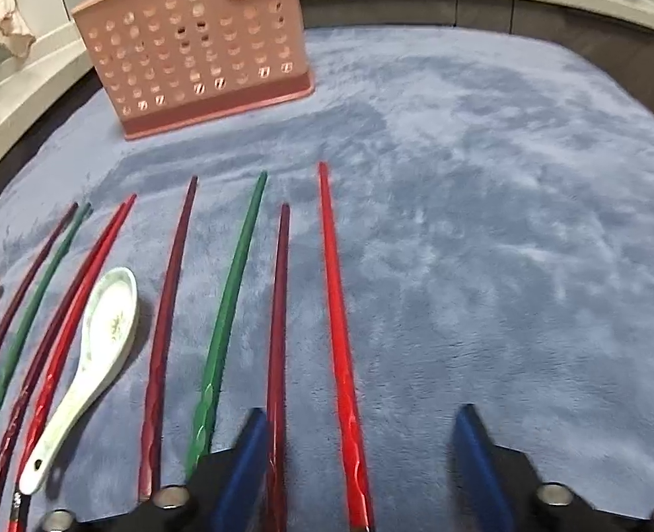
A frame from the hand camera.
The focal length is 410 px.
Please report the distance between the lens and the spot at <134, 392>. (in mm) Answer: 165
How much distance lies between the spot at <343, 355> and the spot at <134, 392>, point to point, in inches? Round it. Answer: 4
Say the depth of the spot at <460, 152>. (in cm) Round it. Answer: 24
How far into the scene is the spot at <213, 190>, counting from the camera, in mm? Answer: 253
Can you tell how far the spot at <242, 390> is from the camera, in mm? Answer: 159
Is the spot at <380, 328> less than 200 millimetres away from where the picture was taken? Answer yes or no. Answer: Yes.
